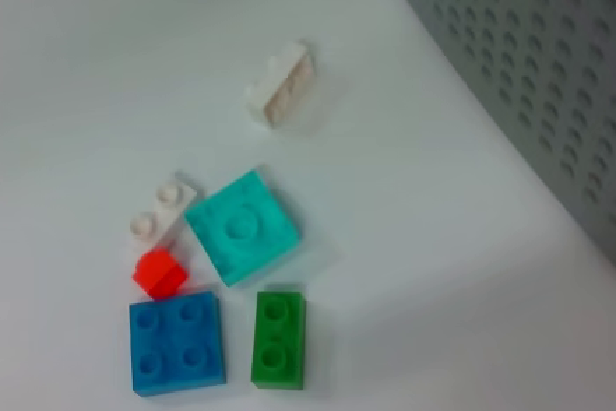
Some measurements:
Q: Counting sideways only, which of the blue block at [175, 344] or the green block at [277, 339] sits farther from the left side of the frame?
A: the green block
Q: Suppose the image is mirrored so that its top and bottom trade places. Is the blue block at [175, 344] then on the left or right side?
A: left
